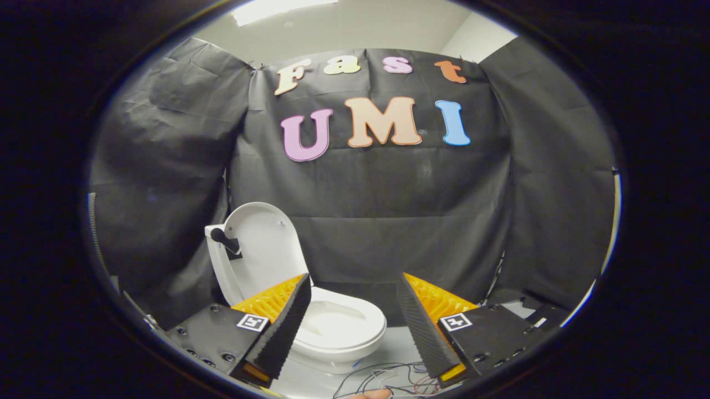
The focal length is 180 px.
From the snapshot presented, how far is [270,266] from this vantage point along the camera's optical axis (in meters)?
0.58

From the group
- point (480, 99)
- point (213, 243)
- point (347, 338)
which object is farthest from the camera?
point (480, 99)

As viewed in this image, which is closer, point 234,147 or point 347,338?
point 347,338

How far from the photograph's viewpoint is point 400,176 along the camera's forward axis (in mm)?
820

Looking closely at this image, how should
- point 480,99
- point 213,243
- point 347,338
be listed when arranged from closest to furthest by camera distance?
point 347,338, point 213,243, point 480,99

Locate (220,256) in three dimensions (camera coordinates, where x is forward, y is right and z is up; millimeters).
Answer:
(408, -410, -171)

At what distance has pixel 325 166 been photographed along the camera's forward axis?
0.85 metres

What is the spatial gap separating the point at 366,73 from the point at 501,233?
128.8 cm

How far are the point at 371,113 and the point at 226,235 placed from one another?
85.5 centimetres

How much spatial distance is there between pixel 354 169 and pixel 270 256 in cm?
56.8

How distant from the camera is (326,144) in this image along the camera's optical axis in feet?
2.74

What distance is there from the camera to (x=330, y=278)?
880mm

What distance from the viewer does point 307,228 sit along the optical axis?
88.3 centimetres

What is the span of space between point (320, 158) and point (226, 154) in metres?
0.55

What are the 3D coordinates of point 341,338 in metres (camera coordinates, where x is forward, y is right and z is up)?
(0.364, -0.046, -0.410)

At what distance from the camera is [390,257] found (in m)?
0.85

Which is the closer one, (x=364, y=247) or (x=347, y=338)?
(x=347, y=338)

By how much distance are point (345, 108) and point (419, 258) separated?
94.2cm

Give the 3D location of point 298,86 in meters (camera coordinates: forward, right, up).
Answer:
(0.812, -0.359, 0.827)

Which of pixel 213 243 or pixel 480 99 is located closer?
pixel 213 243

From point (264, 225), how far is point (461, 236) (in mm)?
895

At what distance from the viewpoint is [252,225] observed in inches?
21.74

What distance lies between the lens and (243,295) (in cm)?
42.0
